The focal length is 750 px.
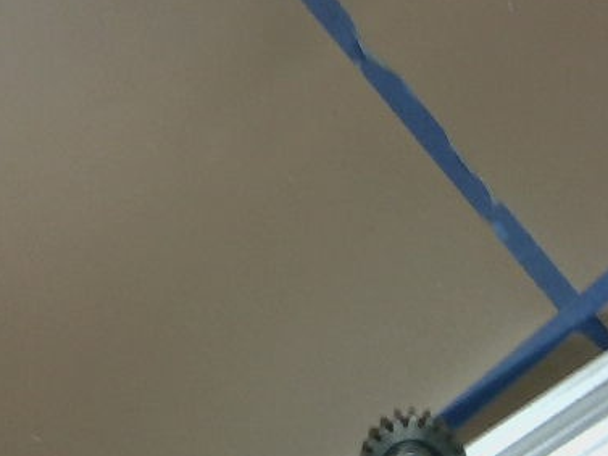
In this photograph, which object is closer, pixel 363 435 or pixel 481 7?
pixel 481 7

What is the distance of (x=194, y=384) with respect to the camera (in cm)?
29.4

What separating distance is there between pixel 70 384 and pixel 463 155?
0.575ft

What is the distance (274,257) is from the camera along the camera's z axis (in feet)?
0.939

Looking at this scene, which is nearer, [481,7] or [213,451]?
[481,7]

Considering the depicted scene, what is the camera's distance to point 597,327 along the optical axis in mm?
281

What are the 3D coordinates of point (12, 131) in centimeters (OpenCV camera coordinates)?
(-10.8, -3.6, 28.7)

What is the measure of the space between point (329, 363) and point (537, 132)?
11.8 cm

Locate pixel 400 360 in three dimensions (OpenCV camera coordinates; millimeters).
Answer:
(37, 51, 288)

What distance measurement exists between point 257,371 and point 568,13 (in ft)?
0.582

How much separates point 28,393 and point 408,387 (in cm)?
14.8

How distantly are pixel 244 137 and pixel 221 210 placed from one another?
0.094ft

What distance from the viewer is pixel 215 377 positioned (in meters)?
0.293

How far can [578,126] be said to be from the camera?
0.274 m

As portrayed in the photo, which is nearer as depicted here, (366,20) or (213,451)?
(366,20)

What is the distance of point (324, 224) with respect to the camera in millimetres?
284

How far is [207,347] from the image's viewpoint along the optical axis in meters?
0.292

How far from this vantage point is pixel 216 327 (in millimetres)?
291

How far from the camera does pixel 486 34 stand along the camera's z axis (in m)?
0.272

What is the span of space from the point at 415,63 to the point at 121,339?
153 millimetres

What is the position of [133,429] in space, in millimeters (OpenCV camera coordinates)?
(-67, 79, 298)
